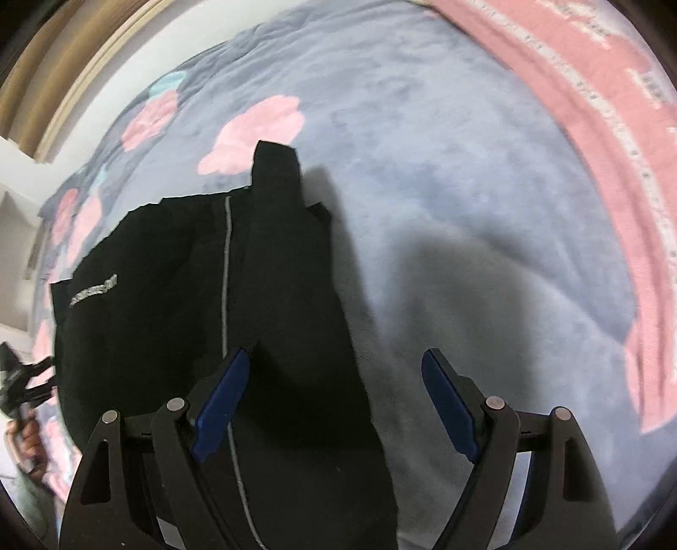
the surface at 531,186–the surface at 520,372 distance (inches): 6.1
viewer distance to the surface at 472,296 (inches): 6.7
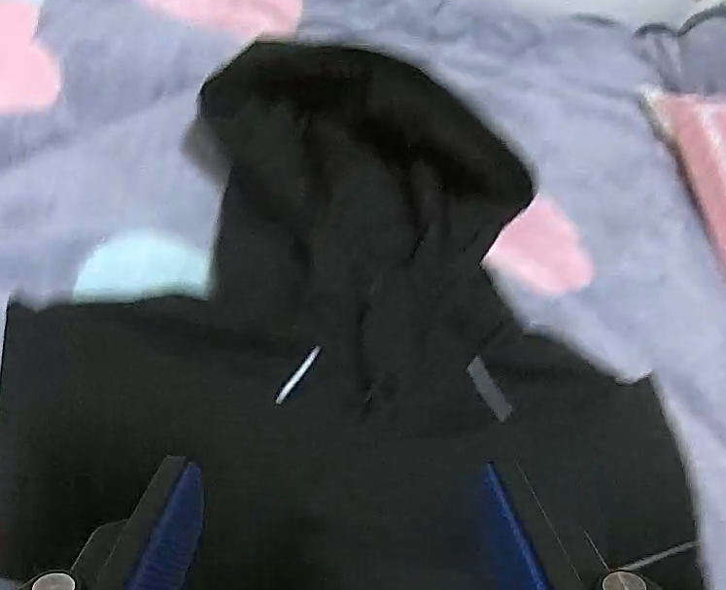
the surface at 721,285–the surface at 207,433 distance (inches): 25.5
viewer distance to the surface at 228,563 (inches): 10.8
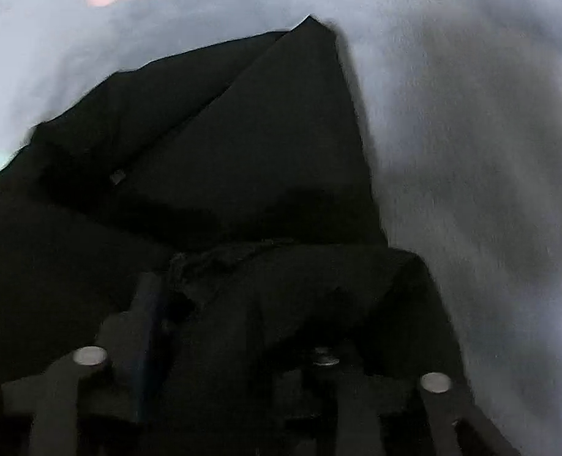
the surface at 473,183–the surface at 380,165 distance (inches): 1.8
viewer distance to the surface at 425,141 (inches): 6.6
